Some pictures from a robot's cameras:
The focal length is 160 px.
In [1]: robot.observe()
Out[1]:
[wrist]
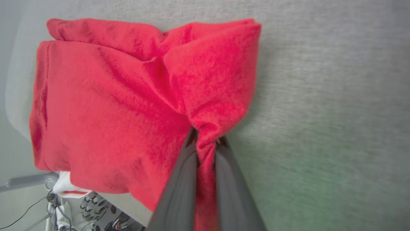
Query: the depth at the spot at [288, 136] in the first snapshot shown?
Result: 9.3 cm or so.
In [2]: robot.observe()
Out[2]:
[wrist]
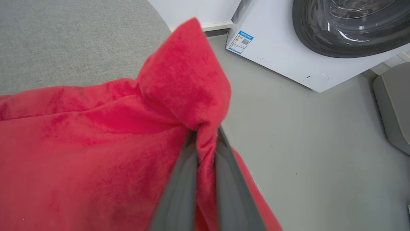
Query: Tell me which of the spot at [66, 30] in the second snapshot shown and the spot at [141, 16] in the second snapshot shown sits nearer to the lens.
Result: Going with the spot at [66, 30] in the second snapshot shown.
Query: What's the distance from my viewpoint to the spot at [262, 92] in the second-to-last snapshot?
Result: Close to 9.8 cm.
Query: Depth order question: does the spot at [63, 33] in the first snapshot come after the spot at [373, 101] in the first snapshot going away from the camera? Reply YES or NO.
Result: YES
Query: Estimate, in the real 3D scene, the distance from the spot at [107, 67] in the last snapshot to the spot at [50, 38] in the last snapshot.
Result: Straight line: 7.1 cm.
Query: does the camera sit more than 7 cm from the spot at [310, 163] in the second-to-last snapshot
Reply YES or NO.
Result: YES
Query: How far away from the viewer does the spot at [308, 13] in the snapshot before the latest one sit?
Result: It's 8.9 cm away.
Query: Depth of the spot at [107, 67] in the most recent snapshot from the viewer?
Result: 17.7 cm.
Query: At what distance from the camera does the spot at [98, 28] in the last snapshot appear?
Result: About 19.6 cm from the camera.
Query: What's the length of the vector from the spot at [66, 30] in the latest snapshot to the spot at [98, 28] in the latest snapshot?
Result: Estimated: 3.5 cm.
